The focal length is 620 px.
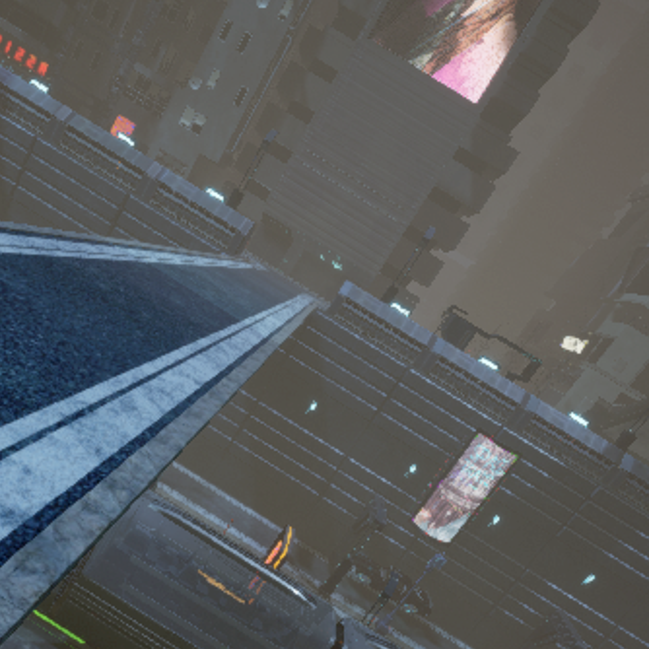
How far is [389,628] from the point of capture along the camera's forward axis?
30.9 meters

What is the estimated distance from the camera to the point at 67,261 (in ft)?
34.4

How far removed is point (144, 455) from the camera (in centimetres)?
521

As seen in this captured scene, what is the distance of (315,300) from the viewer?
39797 millimetres

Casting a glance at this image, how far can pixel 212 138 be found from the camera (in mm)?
46777

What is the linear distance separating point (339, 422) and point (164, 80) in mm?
28174

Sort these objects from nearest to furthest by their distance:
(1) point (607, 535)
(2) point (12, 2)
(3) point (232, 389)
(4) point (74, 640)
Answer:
1. (3) point (232, 389)
2. (4) point (74, 640)
3. (1) point (607, 535)
4. (2) point (12, 2)

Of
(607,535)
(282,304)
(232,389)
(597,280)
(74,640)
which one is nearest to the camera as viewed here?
(232,389)

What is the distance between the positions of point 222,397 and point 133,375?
1.56m

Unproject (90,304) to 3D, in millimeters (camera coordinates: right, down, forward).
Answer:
(-3422, -283, 8836)

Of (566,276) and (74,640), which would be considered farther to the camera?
(566,276)

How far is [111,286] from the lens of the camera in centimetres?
1067

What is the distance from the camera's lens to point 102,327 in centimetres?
811

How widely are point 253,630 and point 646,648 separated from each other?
1091 inches

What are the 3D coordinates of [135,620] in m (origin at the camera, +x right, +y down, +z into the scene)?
(-6.05, 9.50, 18.10)

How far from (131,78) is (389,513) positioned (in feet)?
118

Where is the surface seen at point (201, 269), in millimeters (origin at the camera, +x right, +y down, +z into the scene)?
(-4087, -1702, 20418)

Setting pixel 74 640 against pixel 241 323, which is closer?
pixel 241 323

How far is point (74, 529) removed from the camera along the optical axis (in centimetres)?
362

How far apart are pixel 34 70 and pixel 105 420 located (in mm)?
48841

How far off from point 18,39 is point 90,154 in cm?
1703

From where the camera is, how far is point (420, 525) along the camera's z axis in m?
35.4

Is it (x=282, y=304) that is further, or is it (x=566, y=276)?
(x=566, y=276)
